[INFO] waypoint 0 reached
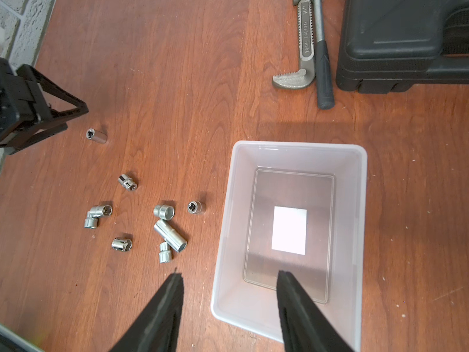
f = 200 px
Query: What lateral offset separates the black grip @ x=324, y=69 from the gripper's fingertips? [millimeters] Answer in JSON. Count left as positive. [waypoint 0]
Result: {"left_mm": -110}
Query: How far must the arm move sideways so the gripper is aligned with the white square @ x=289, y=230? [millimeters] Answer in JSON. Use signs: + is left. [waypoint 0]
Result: {"left_mm": -63}
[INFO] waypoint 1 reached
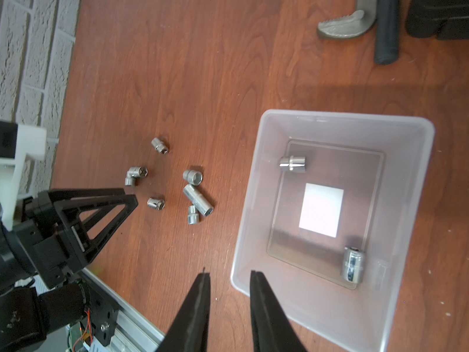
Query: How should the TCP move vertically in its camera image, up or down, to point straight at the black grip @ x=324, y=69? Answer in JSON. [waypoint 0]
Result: {"answer": "up"}
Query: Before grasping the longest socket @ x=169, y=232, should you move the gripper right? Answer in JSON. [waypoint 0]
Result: {"answer": false}
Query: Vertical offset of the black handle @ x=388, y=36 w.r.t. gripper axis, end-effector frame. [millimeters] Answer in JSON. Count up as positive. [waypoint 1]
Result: {"up_mm": 111}
